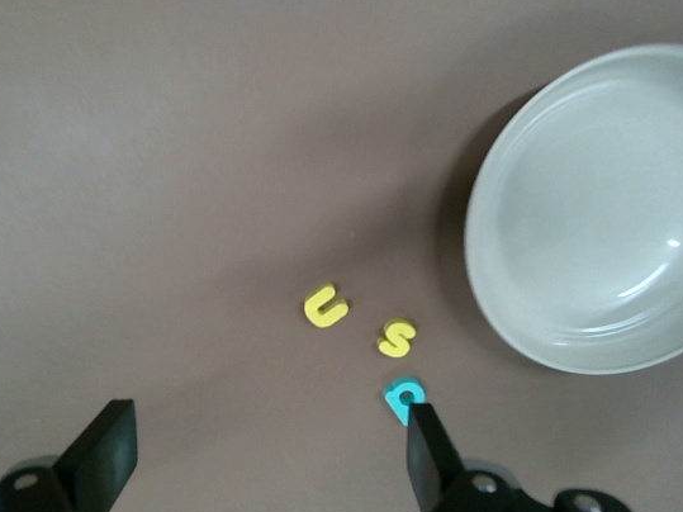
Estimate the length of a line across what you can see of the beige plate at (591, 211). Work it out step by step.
Actual size ≈ 19.1 cm
Edges: (587, 62), (587, 374)
Apparent size = 374 - 62 = 312 px
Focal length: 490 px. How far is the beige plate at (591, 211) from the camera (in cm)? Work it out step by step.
Distance = focal length × actual size / apparent size = 490 × 19.1 / 312 = 30.0 cm
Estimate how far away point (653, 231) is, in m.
0.313
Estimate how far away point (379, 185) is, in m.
0.299
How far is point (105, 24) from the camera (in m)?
0.268
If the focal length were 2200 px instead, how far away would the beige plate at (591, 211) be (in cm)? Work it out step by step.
Distance = focal length × actual size / apparent size = 2200 × 19.1 / 312 = 134.7 cm
